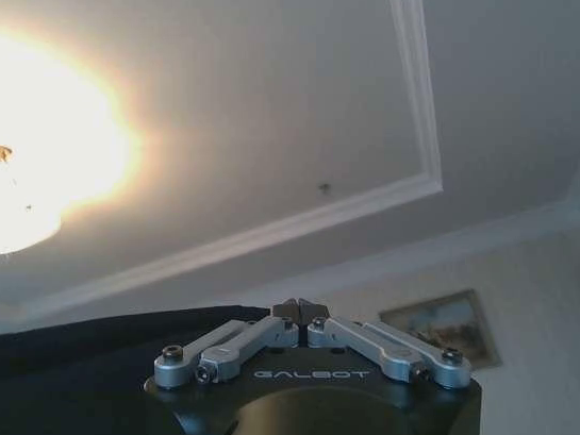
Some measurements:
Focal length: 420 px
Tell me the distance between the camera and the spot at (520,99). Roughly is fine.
around 209 centimeters

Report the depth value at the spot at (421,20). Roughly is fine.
around 153 centimeters

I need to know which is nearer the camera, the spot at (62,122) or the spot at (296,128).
the spot at (62,122)

